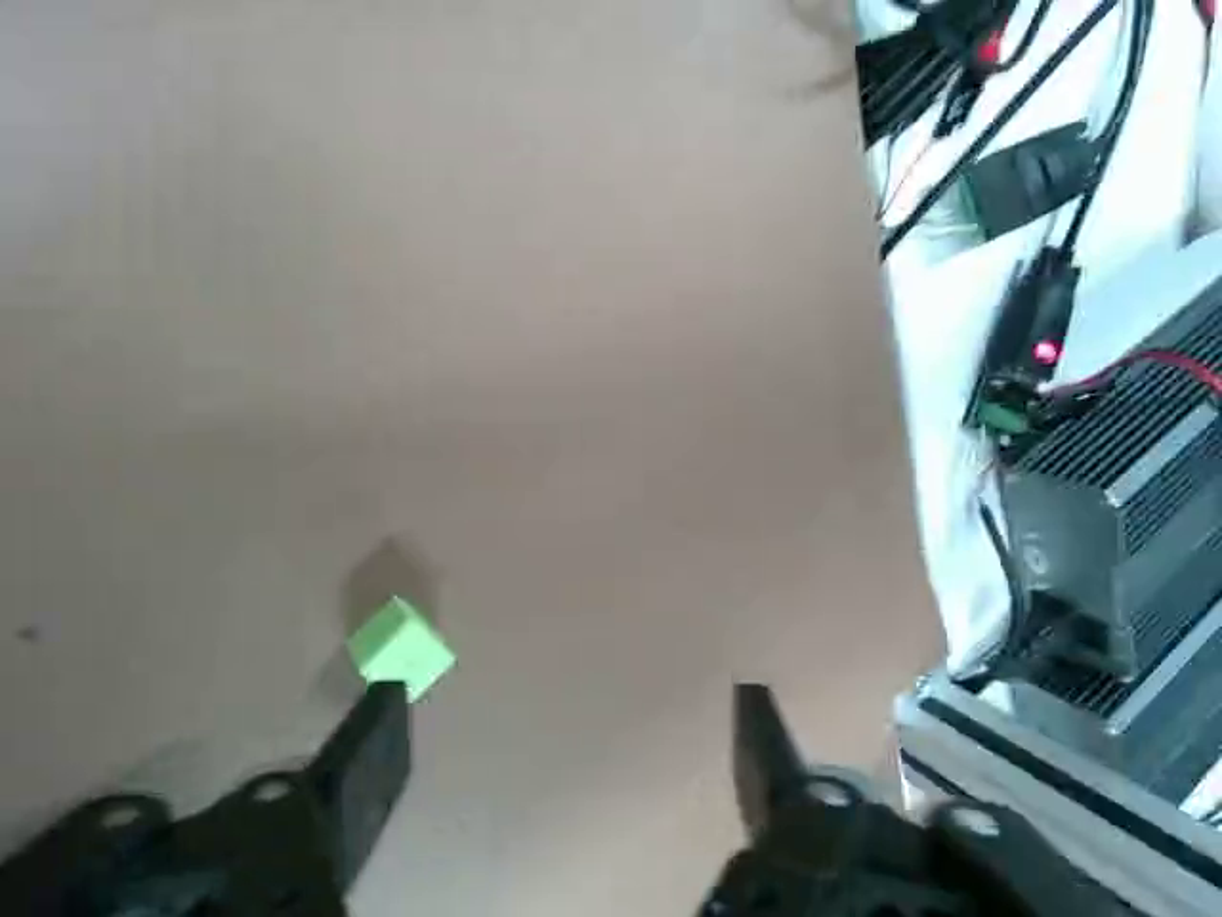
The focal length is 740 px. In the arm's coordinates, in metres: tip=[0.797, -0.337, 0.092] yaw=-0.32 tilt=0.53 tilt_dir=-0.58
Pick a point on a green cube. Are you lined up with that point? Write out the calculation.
Green cube: pixel (401, 646)
Spot straight below the gripper: (458, 575)
Offset right in the image ≈ -0.023 m
Offset up in the image ≈ -0.006 m
Image right, in the arm's axes = (cos(yaw), sin(yaw)) = (cos(-0.32), sin(-0.32)) = (0.949, -0.315)
Image up, in the arm's axes = (-sin(yaw), cos(yaw)) = (0.315, 0.949)
Move = offset right × image right + offset up × image up = -0.023 × (0.949, -0.315) + (-0.006) × (0.315, 0.949) = (-0.024, 0.002) m
Goal = tip + move = (0.797, -0.337) + (-0.024, 0.002) = (0.773, -0.335) m
Distance to move = √((-0.024)² + 0.002²) = 0.024 m
Lined up (within 0.02 m)? 0.024 ≥ 0.02, so no
